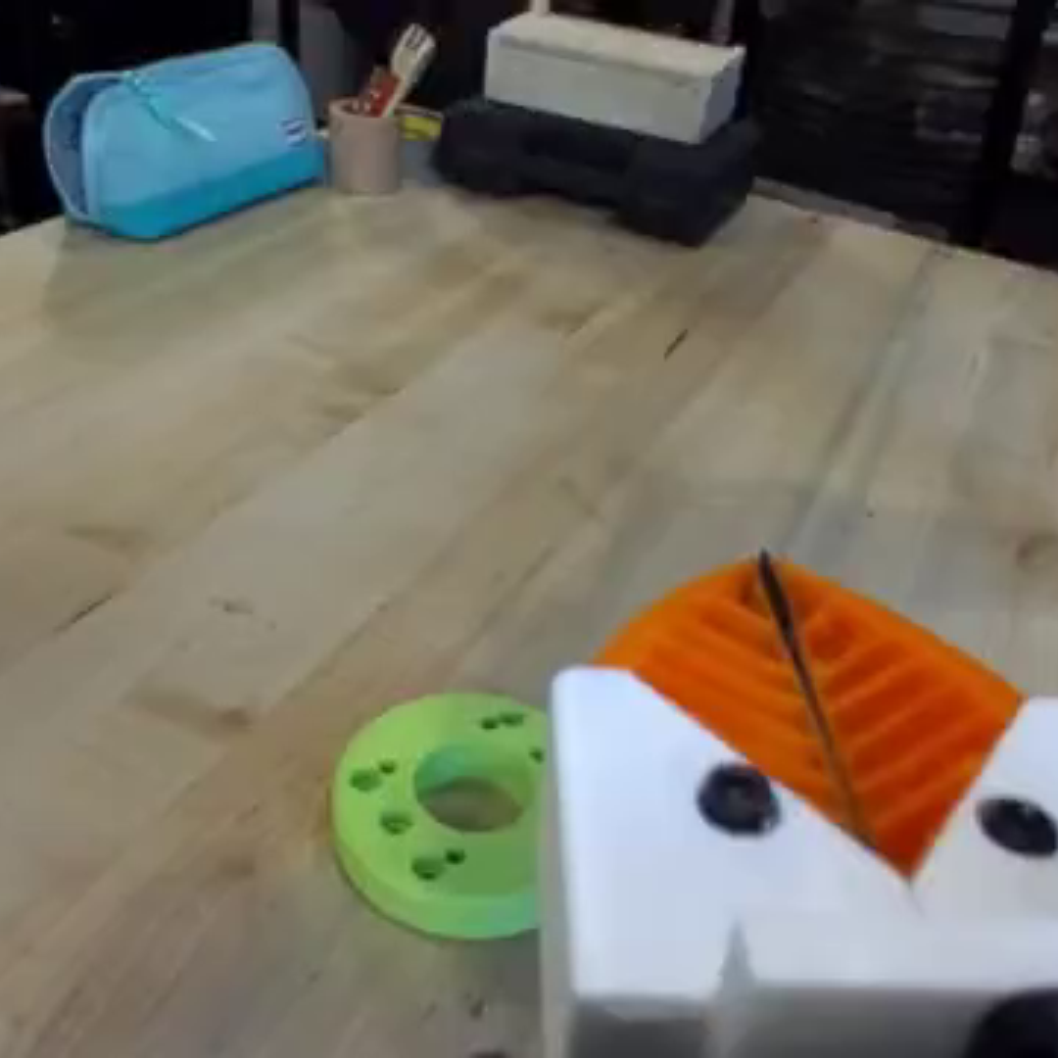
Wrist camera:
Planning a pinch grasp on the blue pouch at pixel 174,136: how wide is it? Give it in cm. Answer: Just about 11.1 centimeters.
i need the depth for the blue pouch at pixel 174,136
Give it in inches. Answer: Depth: 29.0 inches.
